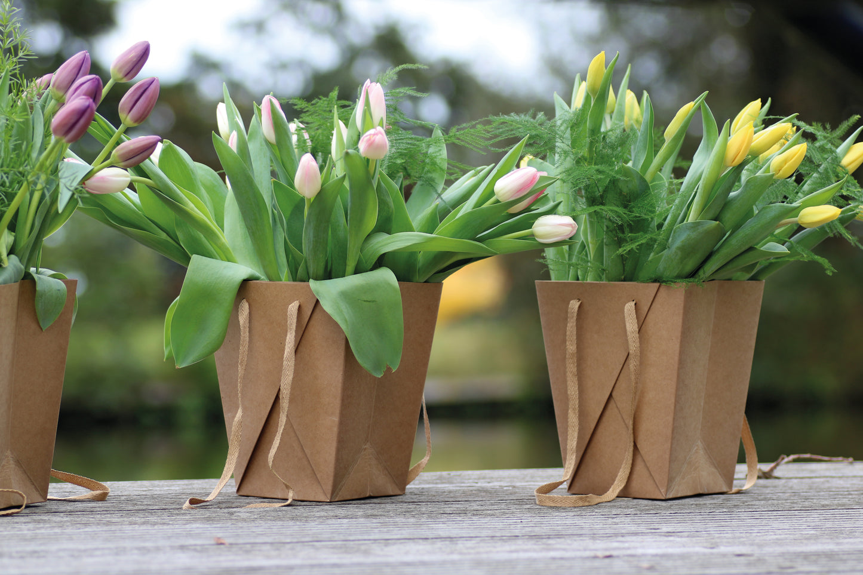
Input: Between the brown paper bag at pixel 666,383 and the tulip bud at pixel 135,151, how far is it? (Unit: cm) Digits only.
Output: 51.0
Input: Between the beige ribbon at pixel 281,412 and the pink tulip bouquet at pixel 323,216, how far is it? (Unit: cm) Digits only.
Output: 17.7
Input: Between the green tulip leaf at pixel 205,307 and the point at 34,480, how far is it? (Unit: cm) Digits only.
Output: 21.4
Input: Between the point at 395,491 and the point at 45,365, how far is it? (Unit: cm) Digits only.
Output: 33.8
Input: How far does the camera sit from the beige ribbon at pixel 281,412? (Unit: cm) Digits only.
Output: 108.0
